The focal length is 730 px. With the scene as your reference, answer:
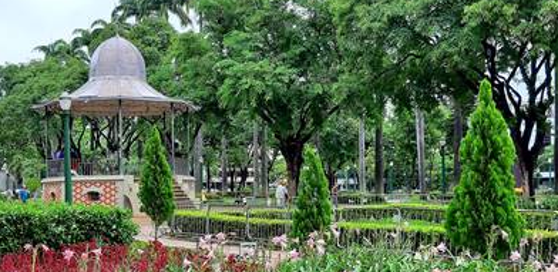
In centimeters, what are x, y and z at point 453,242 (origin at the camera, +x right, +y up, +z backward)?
(232, -142, -970)

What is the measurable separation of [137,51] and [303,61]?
720 centimetres

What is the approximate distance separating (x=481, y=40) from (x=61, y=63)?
101ft

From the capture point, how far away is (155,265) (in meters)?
7.45

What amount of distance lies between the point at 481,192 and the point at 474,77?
16.3m

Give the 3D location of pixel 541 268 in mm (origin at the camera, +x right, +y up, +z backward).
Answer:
(1700, -858, -4727)

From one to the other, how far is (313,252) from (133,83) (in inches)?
923

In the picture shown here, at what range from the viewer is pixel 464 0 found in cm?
2102

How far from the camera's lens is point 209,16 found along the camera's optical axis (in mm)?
30586

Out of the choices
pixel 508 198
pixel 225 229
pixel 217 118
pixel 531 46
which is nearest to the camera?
pixel 508 198

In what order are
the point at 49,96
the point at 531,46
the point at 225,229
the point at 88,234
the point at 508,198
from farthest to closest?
1. the point at 49,96
2. the point at 531,46
3. the point at 225,229
4. the point at 88,234
5. the point at 508,198

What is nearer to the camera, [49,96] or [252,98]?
[252,98]

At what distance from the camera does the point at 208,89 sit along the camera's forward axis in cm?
3046

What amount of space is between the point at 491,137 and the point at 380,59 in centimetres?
1426

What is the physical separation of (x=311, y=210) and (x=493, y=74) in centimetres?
1247

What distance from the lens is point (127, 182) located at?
94.0 feet

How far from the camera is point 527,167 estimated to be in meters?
25.2

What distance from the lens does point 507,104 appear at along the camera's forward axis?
2463cm

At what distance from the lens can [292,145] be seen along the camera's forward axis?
1236 inches

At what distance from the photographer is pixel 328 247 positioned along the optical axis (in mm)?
7546

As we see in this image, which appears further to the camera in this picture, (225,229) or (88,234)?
(225,229)

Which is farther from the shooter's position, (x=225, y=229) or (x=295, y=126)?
(x=295, y=126)

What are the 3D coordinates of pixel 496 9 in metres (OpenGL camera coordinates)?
(5.72, 3.33, -19.64)
